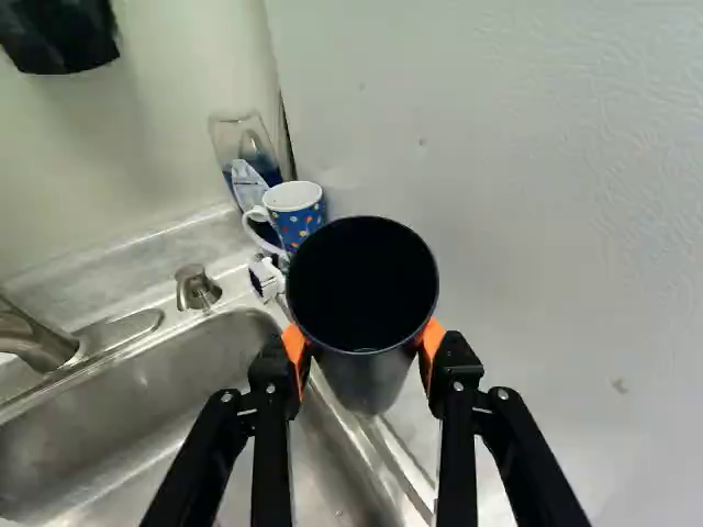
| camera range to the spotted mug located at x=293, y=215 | 37 cm |
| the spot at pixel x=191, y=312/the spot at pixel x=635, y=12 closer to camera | the spot at pixel x=635, y=12 |
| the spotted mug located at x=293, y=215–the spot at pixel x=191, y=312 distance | 23 cm |
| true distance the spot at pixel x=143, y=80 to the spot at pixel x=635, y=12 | 48 cm |
